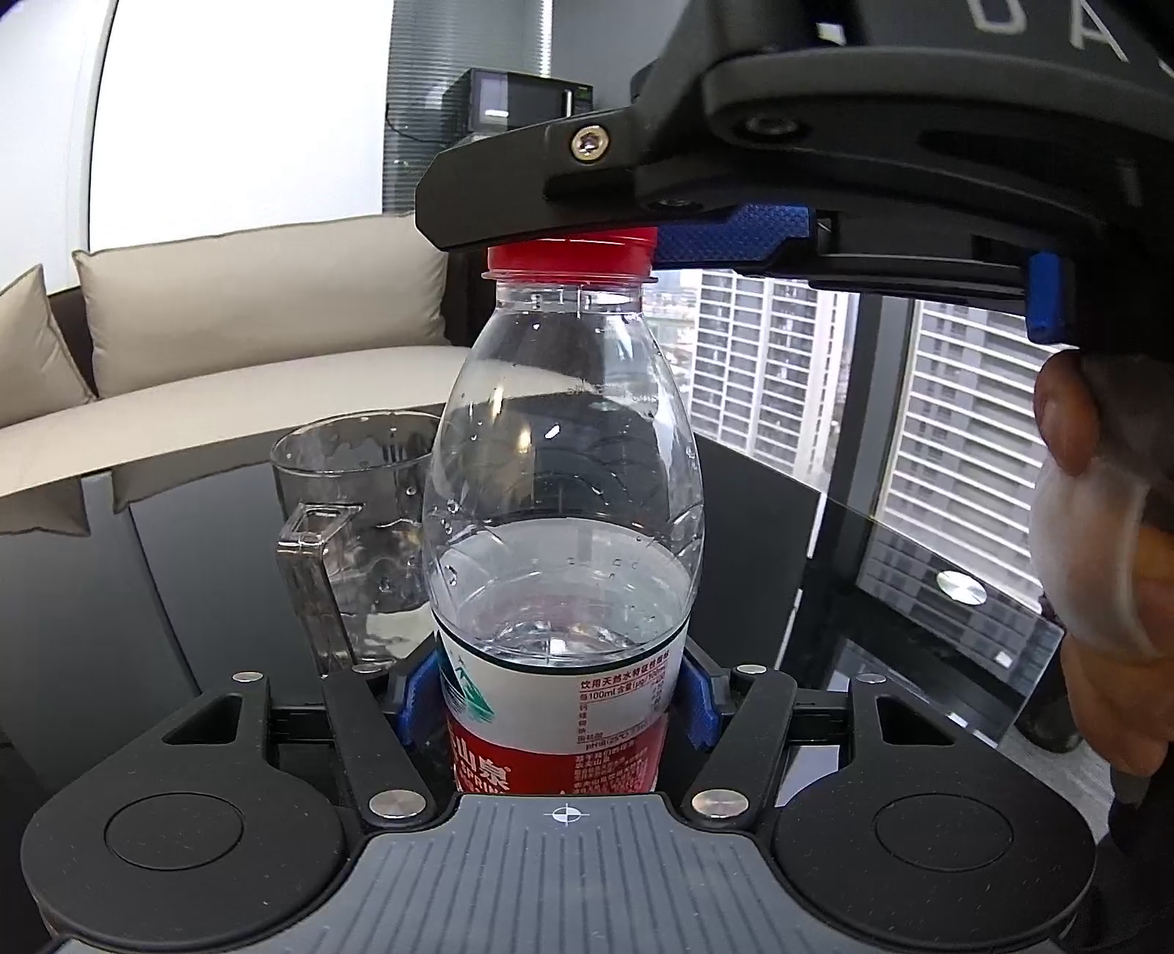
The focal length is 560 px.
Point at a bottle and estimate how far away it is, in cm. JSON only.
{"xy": [564, 521], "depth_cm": 9.2}
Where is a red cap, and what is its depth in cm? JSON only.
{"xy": [601, 256], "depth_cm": 8.7}
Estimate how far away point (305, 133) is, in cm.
124.7
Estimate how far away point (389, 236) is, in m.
1.25
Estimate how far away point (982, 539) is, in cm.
111.4
